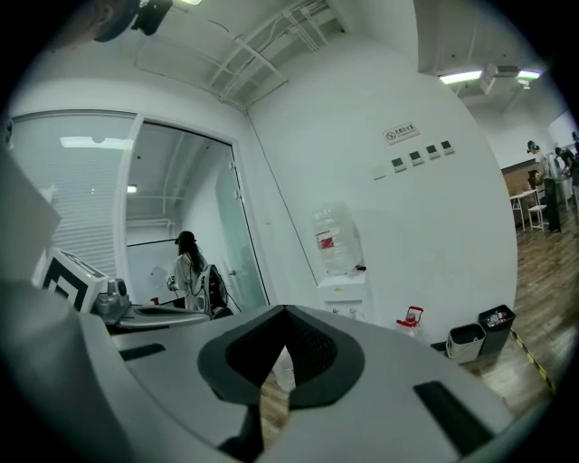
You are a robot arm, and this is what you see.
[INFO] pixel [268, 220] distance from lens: 1.30 m
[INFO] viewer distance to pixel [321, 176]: 1.03 m
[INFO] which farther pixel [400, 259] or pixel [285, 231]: pixel [285, 231]
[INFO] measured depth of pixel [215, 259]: 2.09 m
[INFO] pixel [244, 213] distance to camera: 1.14 m
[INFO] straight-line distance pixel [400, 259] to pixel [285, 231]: 0.95 m
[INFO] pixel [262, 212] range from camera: 1.27 m
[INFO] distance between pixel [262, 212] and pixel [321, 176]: 0.62 m
